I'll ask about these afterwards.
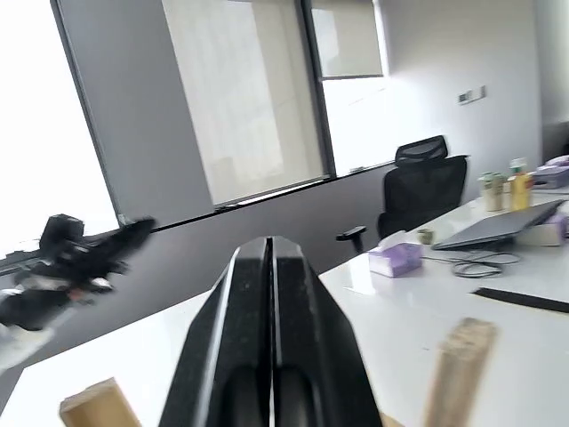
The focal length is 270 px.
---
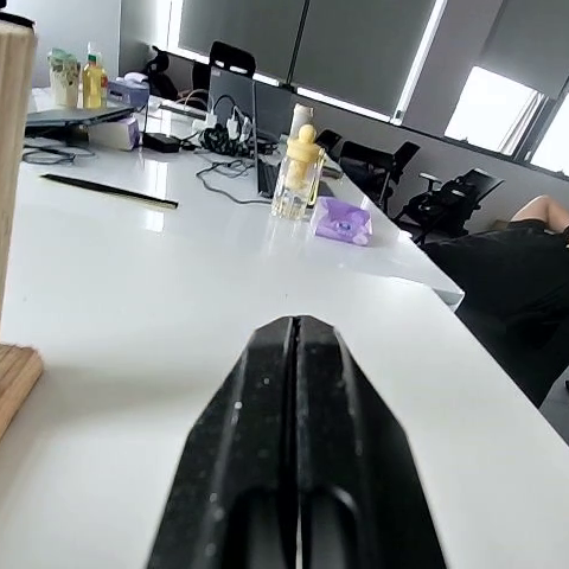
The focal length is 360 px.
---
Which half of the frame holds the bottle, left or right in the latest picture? left
